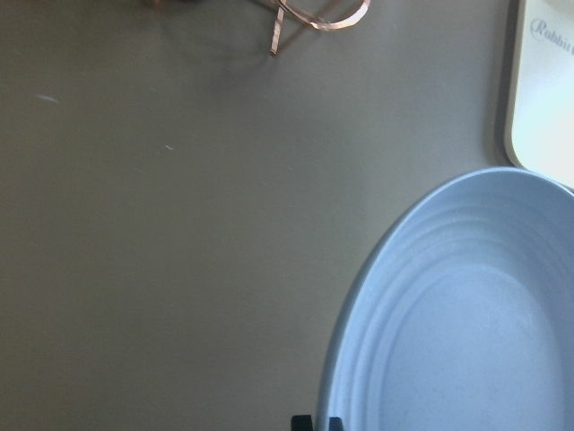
The 3D distance between pixel 413,106 and pixel 160,369 comes to 30 cm.
The estimated distance from pixel 160,24 to pixel 572,15 is 49 cm.
Between pixel 498,215 and pixel 403,236, the distance is 6 cm.
